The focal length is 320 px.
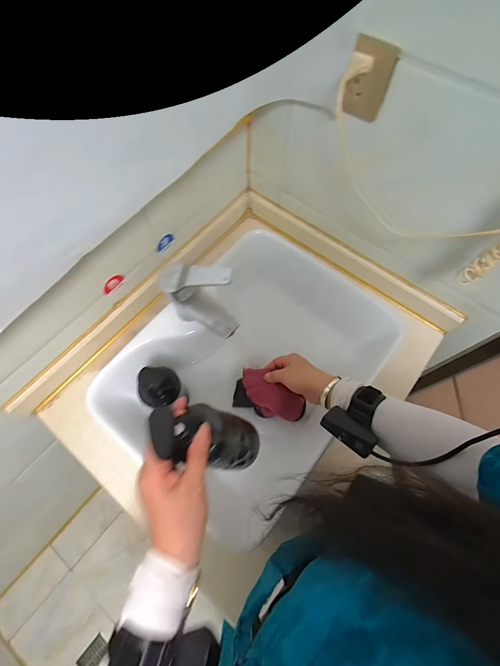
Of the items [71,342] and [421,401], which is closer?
[71,342]

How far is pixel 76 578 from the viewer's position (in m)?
1.181

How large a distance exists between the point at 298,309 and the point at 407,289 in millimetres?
248

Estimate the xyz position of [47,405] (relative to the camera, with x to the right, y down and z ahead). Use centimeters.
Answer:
(-40.7, 14.6, 63.3)

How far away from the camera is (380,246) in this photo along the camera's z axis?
658 mm

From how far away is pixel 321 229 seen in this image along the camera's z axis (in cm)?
74.4

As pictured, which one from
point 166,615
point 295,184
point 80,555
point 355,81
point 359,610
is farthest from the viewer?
point 80,555

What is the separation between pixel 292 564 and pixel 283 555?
45 millimetres

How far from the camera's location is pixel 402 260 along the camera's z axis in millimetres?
640

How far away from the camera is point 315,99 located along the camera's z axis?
49.9 centimetres

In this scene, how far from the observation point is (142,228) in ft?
1.917

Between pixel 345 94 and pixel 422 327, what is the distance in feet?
1.580

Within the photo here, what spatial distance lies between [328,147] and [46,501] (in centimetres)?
142.9

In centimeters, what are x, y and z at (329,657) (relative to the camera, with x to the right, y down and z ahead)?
(4.7, 19.1, 18.5)

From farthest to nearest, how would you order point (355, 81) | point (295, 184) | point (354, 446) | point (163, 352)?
point (295, 184), point (163, 352), point (355, 81), point (354, 446)

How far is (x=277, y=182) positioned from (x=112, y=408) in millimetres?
593

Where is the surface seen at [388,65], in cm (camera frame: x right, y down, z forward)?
(18.5, -35.8, 42.2)

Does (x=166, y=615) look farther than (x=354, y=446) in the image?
No

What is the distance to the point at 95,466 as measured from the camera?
0.609 m

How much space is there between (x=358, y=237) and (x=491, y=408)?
0.712m

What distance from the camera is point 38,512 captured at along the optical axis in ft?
3.717

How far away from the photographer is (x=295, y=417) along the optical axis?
57.7 centimetres

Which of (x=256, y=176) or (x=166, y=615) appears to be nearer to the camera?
(x=166, y=615)
